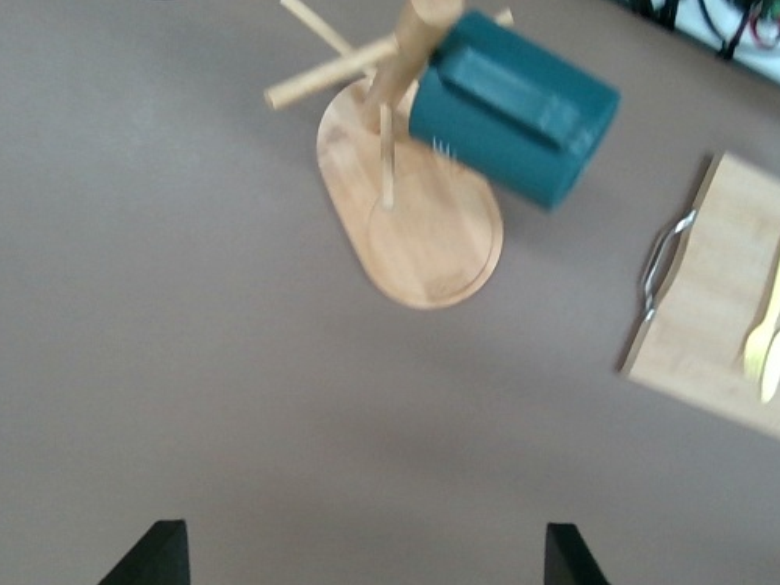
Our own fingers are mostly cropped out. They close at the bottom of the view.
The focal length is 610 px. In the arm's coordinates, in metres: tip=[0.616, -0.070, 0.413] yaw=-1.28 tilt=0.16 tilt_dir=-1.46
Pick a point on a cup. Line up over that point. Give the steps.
Cup: at (510, 108)
Where the gripper would land: (324, 346)
Offset right in the picture ≈ 0.093 m
Offset up in the picture ≈ 0.156 m
Picture right, in the arm's axes = (cos(yaw), sin(yaw)) = (cos(-1.28), sin(-1.28)) = (0.287, -0.958)
Picture up, in the arm's axes = (-sin(yaw), cos(yaw)) = (0.958, 0.287)
Move = offset right * picture right + offset up * picture up = 0.093 * (0.287, -0.958) + 0.156 * (0.958, 0.287) = (0.176, -0.044) m
Goal = tip + move = (0.616, -0.070) + (0.176, -0.044) = (0.792, -0.114) m
Distance to move = sqrt(0.176^2 + (-0.044)^2) = 0.181 m
Lined up before moving (within 0.02 m)? 0.181 >= 0.02, so no
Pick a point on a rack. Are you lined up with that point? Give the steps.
Rack: at (407, 183)
Where the gripper would land: (324, 346)
Offset right in the picture ≈ 0.080 m
Offset up in the picture ≈ 0.149 m
Picture right, in the arm's axes = (cos(yaw), sin(yaw)) = (cos(-1.28), sin(-1.28)) = (0.287, -0.958)
Picture up, in the arm's axes = (-sin(yaw), cos(yaw)) = (0.958, 0.287)
Move = offset right * picture right + offset up * picture up = 0.080 * (0.287, -0.958) + 0.149 * (0.958, 0.287) = (0.166, -0.034) m
Goal = tip + move = (0.616, -0.070) + (0.166, -0.034) = (0.782, -0.104) m
Distance to move = sqrt(0.166^2 + (-0.034)^2) = 0.169 m
Lined up (within 0.02 m)? 0.169 >= 0.02, so no
